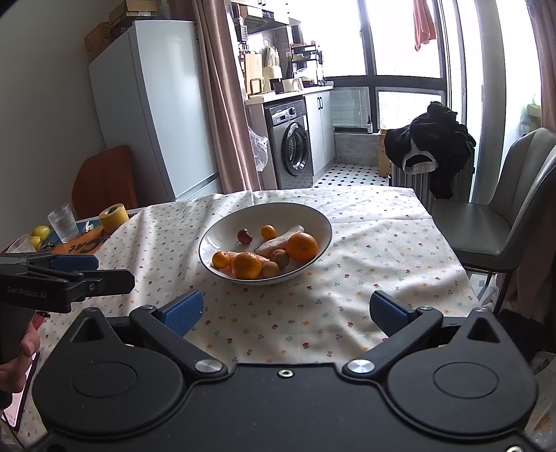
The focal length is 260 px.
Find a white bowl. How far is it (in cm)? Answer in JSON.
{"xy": [282, 215], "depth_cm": 46.9}
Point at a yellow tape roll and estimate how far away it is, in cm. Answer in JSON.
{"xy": [114, 215], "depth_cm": 57.2}
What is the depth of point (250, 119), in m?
1.639
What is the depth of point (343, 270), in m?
0.363
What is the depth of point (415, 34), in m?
1.460
